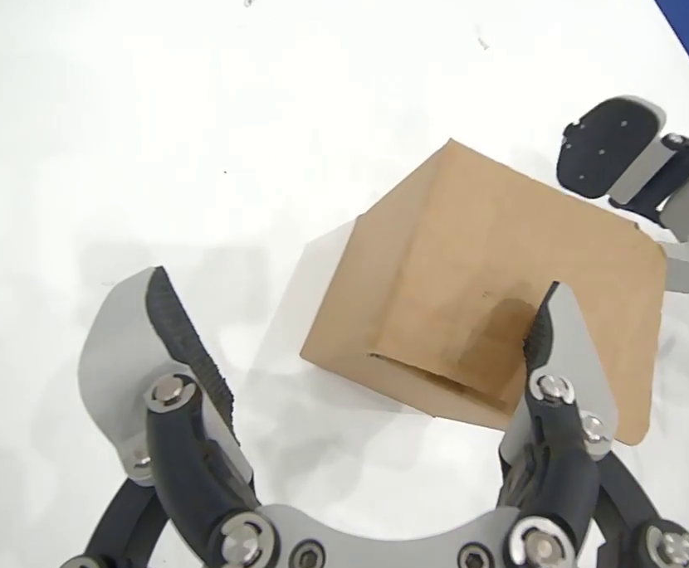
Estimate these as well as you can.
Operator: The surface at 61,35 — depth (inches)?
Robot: about 6.9 in
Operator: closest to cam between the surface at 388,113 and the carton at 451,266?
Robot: the carton at 451,266
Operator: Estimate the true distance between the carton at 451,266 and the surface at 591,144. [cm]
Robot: about 15.2 cm
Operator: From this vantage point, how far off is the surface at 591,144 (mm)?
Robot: about 204 mm
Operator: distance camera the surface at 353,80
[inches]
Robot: about 8.9 in
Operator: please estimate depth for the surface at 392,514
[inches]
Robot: about 7.4 in
